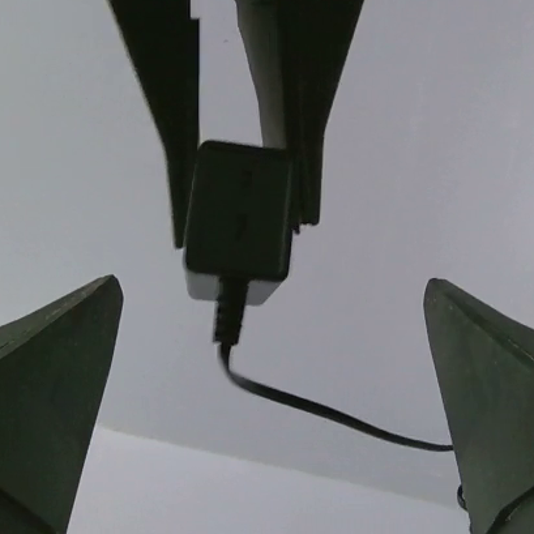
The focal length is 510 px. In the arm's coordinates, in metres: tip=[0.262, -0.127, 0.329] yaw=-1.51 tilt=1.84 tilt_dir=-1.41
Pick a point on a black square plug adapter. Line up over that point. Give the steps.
Black square plug adapter: pixel (236, 236)
Where the gripper would land: right of the image
Error right in the image ≈ -0.002 m
Error up in the image ≈ -0.029 m
Image right, in the arm's axes = (cos(yaw), sin(yaw)) = (cos(-1.51), sin(-1.51)) = (0.061, -0.998)
Image up, in the arm's axes = (-sin(yaw), cos(yaw)) = (0.998, 0.061)
Move = error right * image right + error up * image up = -0.002 * (0.061, -0.998) + (-0.029) * (0.998, 0.061) = (-0.029, 0.000) m
Goal = tip + move = (0.262, -0.127) + (-0.029, 0.000) = (0.233, -0.127) m
Distance to move = sqrt((-0.029)^2 + 0.000^2) = 0.029 m
Lined up already (within 0.02 m)? 0.029 >= 0.02, so no
